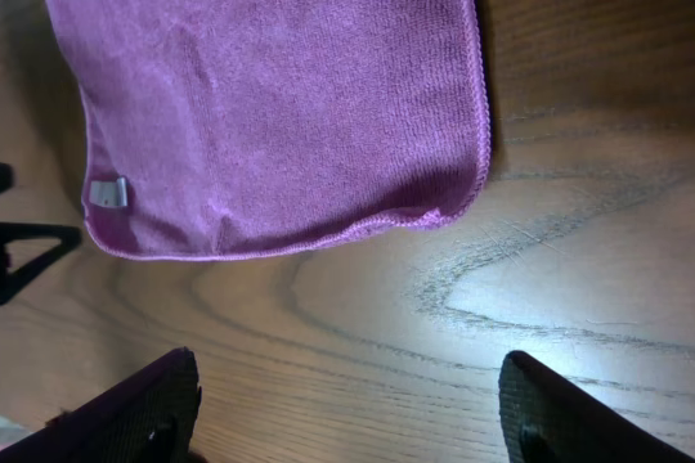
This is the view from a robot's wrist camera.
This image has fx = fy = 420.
1. Does the end effector need a leftward or rightward shift to align with the lilac microfibre cloth @ (x=287, y=115)?
left
2. how much further does the gripper need to advance to be level with the lilac microfibre cloth @ (x=287, y=115)
In inches, please.
5.8 inches
